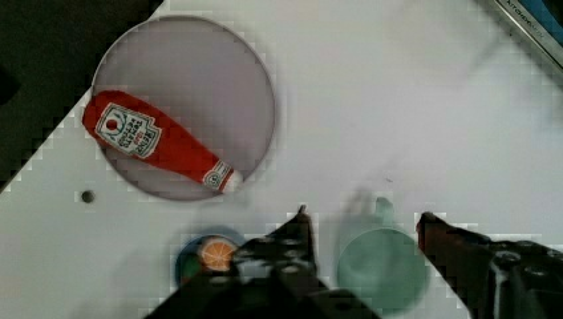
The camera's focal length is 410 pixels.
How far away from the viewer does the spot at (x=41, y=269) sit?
55.7 centimetres.

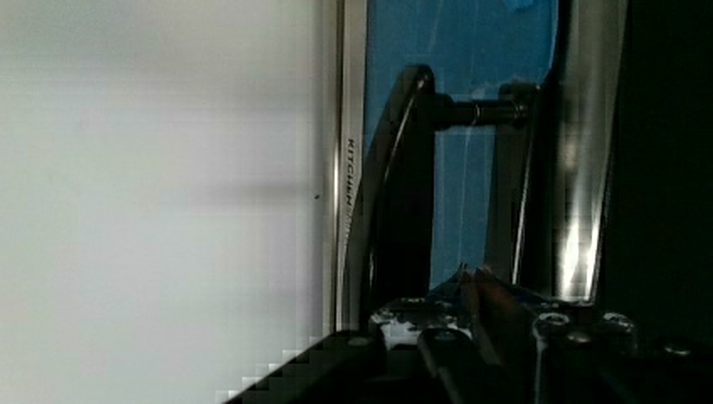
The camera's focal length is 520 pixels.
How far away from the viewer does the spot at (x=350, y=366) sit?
10.2 centimetres.

